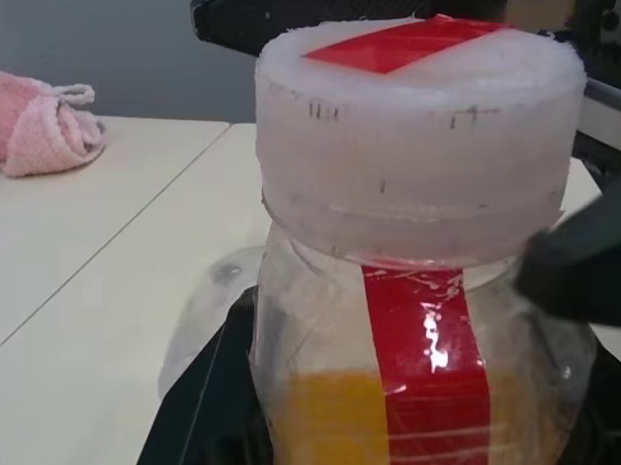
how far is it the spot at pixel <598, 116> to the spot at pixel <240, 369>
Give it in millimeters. 75 mm
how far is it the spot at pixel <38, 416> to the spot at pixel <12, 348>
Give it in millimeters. 62 mm
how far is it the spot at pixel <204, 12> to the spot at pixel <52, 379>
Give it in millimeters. 250 mm
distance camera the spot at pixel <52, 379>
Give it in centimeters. 27.1 cm
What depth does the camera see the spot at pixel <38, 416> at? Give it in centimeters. 24.9 cm
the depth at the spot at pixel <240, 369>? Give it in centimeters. 6.6 cm
